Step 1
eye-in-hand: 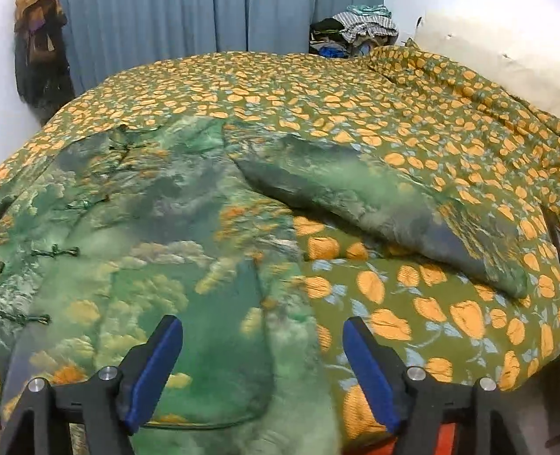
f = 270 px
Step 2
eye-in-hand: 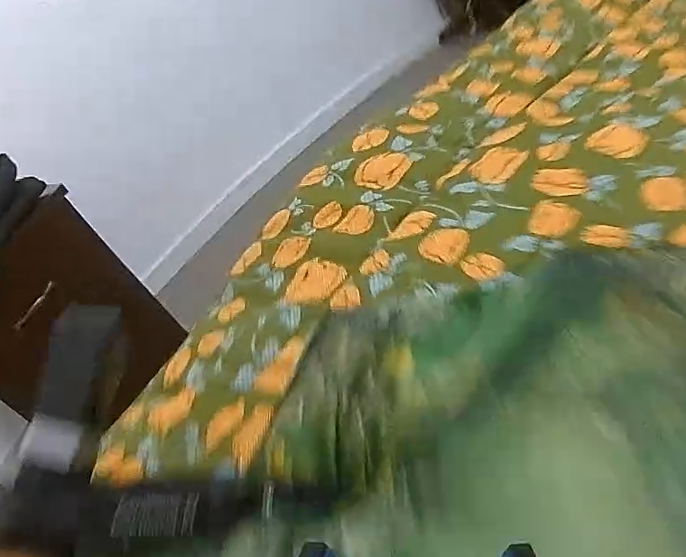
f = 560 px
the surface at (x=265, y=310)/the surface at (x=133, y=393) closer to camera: the surface at (x=265, y=310)
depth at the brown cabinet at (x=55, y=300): 104.3 cm
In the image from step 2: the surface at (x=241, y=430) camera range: 35.8 cm
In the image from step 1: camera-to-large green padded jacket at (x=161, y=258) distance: 23.6 cm
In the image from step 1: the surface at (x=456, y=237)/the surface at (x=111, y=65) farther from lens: the surface at (x=111, y=65)
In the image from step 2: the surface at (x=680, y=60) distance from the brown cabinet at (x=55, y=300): 112.0 cm
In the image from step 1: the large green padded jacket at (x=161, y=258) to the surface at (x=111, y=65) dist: 264.1 cm
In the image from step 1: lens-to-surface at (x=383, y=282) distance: 26.6 cm
